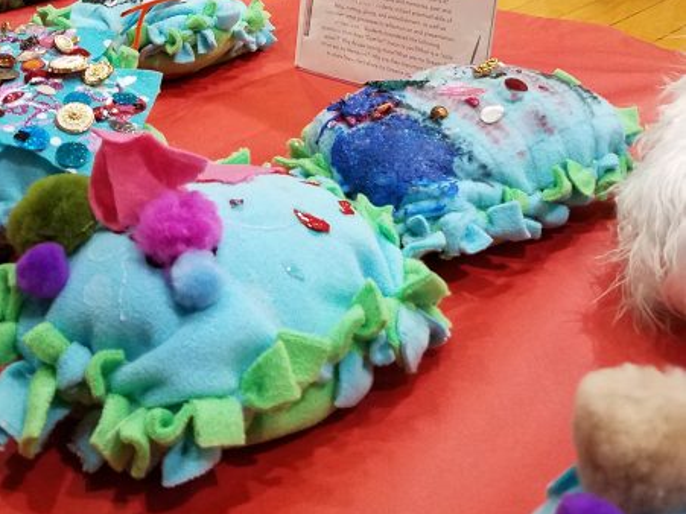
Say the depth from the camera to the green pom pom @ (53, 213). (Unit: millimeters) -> The green pom pom @ (53, 213) sits about 999 mm away.
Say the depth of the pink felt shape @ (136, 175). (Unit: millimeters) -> The pink felt shape @ (136, 175) sits about 984 mm away.
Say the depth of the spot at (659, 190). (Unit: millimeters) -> The spot at (659, 190) sits about 1073 mm away.
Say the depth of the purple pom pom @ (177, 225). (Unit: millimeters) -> The purple pom pom @ (177, 225) sits about 972 mm away.
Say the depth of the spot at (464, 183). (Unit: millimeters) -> The spot at (464, 183) sits about 1176 mm away.
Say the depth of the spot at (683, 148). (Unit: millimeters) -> The spot at (683, 148) sits about 1092 mm away.
